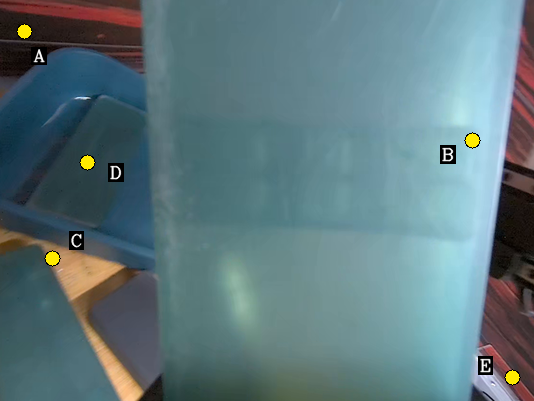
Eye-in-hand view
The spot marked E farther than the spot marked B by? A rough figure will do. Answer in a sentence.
The front-to-back separation from the spot marked B back to the spot marked E is 0.62 m.
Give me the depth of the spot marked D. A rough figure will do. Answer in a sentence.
Seen from the camera, the spot marked D lies at a depth of 0.41 m.
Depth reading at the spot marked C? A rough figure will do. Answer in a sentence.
In this image, the depth of the spot marked C is roughly 0.36 m.
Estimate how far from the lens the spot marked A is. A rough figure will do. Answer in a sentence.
The spot marked A has a depth from the camera of 0.41 m.
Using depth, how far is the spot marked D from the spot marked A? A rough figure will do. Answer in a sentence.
The spot marked A lies at a distance from the spot marked D of about 0.16 m.
